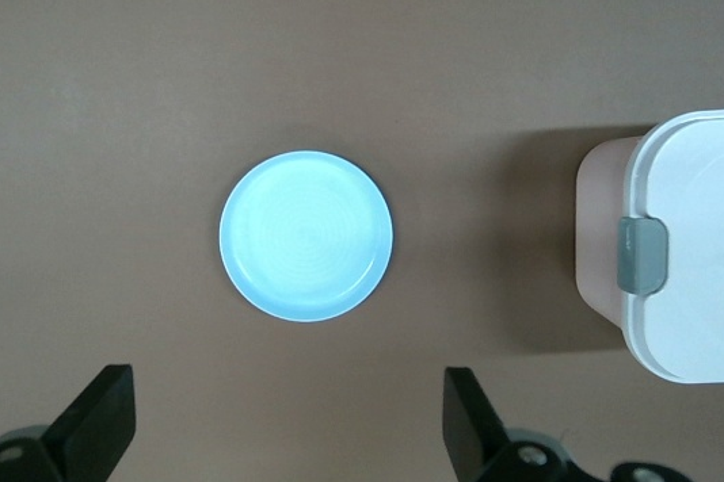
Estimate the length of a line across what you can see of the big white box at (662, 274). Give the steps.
Real size ~ 22.2 cm
Edges: (662, 123), (662, 378)
Apparent size = 378 - 123 = 255 px
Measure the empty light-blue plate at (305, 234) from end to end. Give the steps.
Real size ~ 18.9 cm
Edges: (218, 236), (393, 236)
Apparent size = 393 - 218 = 175 px
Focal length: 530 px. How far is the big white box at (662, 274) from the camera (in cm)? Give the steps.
Distance = focal length * real size / apparent size = 530 * 22.2 / 255 = 46.1 cm
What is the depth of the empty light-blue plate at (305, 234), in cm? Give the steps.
Distance = focal length * real size / apparent size = 530 * 18.9 / 175 = 57.2 cm
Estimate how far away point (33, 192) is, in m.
0.568
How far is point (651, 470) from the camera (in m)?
0.097
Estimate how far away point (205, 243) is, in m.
0.580
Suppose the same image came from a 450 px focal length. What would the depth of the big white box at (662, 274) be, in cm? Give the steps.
Distance = focal length * real size / apparent size = 450 * 22.2 / 255 = 39.2 cm
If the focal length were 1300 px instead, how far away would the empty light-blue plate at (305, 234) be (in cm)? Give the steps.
Distance = focal length * real size / apparent size = 1300 * 18.9 / 175 = 140.4 cm
